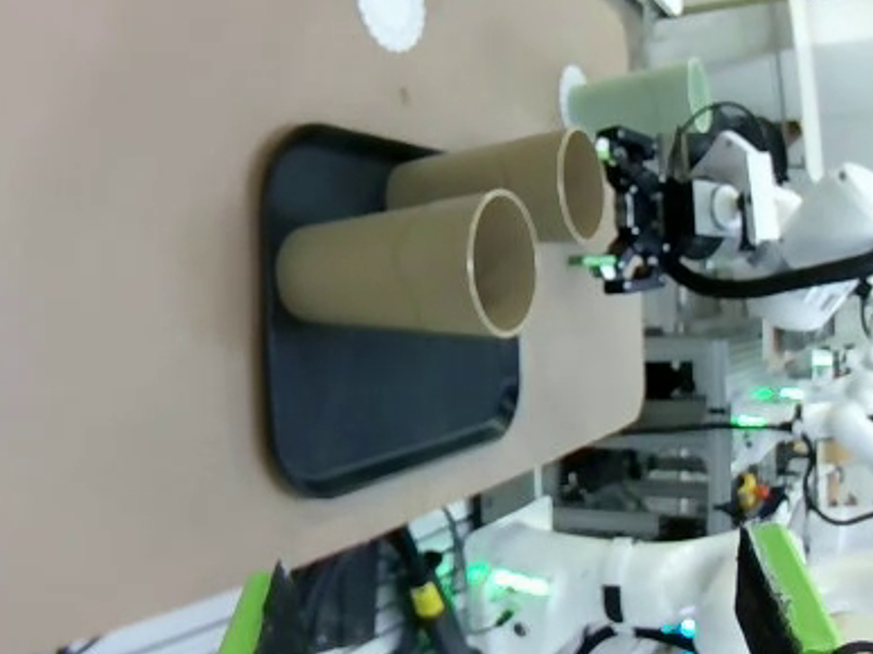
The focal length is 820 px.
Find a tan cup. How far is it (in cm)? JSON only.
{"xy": [450, 264], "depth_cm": 45.3}
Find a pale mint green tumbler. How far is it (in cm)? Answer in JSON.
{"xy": [650, 100], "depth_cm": 90.6}
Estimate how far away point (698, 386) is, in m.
2.61
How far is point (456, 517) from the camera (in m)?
1.00
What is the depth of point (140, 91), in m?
0.44
